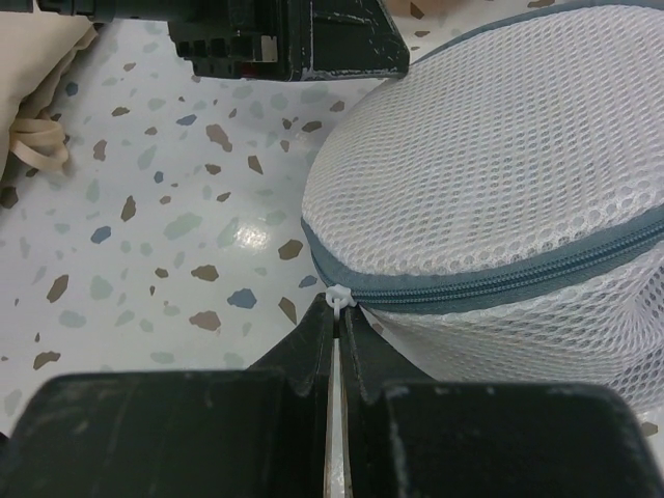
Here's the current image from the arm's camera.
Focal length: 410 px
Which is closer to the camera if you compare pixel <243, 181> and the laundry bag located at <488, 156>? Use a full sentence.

Out of pixel <243, 181> and the laundry bag located at <488, 156>, closest to the camera is the laundry bag located at <488, 156>.

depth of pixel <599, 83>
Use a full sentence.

The camera is separated from pixel <599, 83> by 14.9 centimetres.

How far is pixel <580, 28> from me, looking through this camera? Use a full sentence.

Measured from the camera, pixel <580, 28> is 16.6 centimetres away.

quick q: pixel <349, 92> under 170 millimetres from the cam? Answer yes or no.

No

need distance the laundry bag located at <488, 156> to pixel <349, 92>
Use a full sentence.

The laundry bag located at <488, 156> and pixel <349, 92> sit about 16.6 centimetres from each other.

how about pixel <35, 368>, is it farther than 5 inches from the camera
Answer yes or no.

Yes

